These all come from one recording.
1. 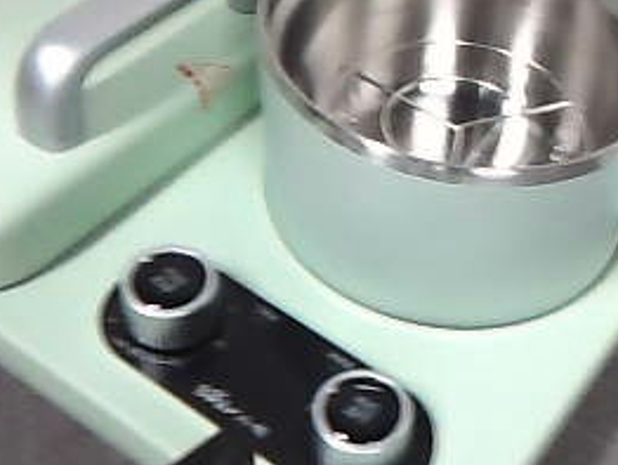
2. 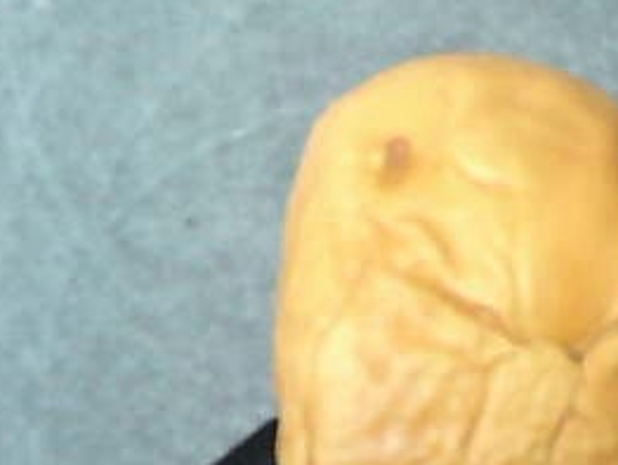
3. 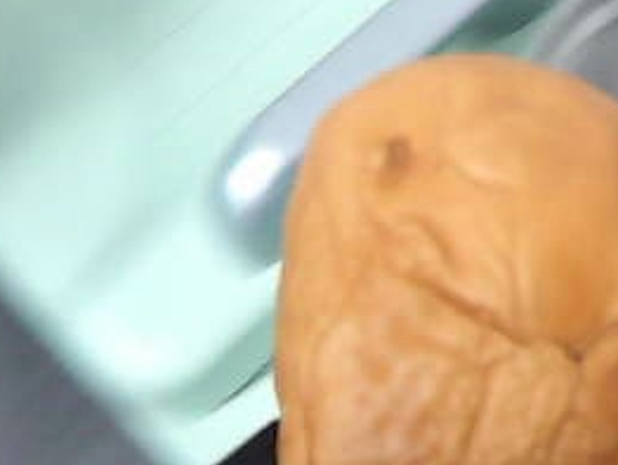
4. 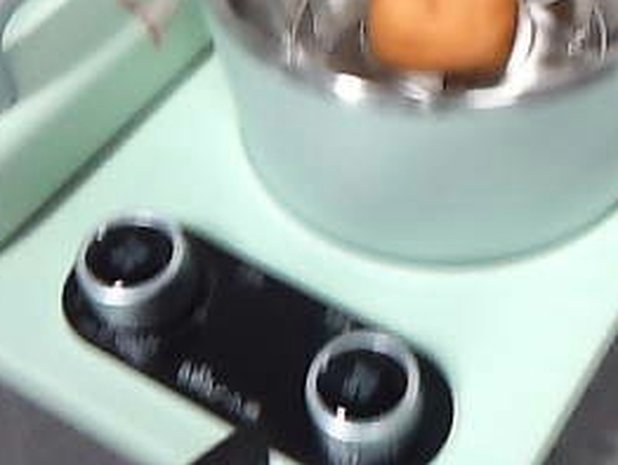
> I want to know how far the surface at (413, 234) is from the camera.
Maybe 333 mm.
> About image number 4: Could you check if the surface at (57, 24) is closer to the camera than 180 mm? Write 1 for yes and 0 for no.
0
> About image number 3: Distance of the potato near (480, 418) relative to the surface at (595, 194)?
It comes to 27 mm.
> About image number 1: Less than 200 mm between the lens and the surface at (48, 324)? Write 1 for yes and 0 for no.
0
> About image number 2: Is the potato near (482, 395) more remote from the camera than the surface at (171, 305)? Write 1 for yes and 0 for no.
0
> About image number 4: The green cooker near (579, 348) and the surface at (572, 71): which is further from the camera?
Farther: the green cooker near (579, 348)
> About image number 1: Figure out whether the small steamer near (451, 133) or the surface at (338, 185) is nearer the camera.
The surface at (338, 185) is in front.
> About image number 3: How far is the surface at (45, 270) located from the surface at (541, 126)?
It comes to 258 mm.
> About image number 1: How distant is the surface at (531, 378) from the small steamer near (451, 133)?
It comes to 114 mm.
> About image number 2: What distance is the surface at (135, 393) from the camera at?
The depth is 164 mm.
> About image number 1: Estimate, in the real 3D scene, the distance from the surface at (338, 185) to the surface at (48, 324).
My estimate is 117 mm.
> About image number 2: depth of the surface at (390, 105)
I'd say 115 mm.
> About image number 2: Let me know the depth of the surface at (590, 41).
Approximately 155 mm.
